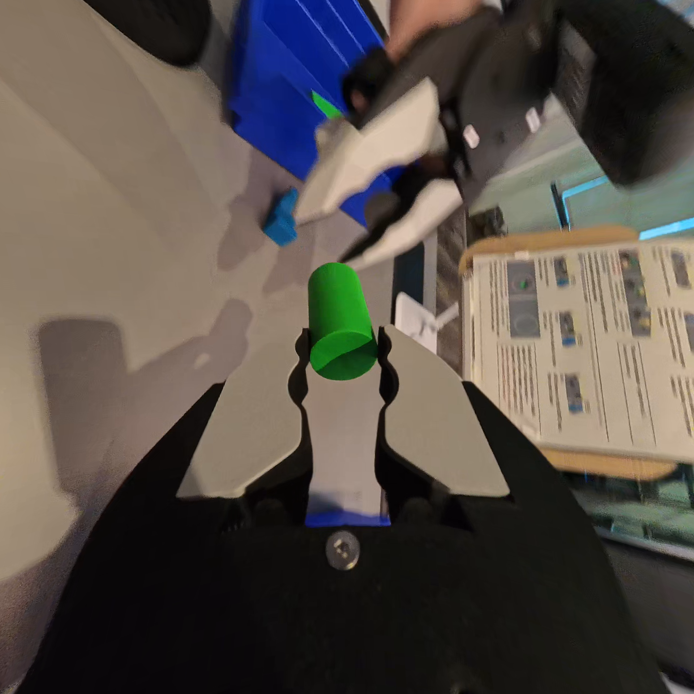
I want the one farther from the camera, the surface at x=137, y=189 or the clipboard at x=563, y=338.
The clipboard at x=563, y=338
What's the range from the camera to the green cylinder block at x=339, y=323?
Approximately 4.9 in
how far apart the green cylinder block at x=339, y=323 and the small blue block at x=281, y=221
Approximately 10.2 in
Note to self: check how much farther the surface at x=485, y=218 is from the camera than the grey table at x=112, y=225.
Approximately 137.0 in
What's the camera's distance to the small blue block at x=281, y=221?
Approximately 13.2 in
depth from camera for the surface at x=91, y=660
Approximately 1.5 in
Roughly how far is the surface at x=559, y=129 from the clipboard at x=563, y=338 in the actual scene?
Approximately 131.1 in
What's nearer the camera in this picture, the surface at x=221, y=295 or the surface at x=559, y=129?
The surface at x=221, y=295
